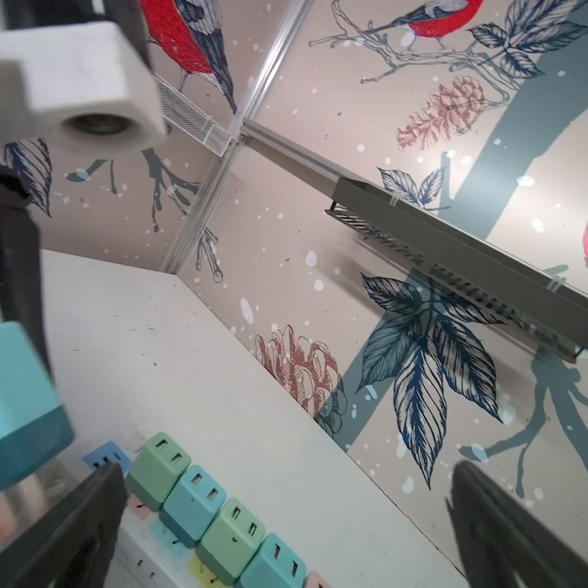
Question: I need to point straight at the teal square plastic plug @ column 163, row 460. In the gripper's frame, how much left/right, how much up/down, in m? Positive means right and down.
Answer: [-0.103, 0.160]

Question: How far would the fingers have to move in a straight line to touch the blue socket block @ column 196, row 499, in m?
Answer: 0.216

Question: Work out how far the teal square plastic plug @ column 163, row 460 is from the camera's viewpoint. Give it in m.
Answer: 0.280

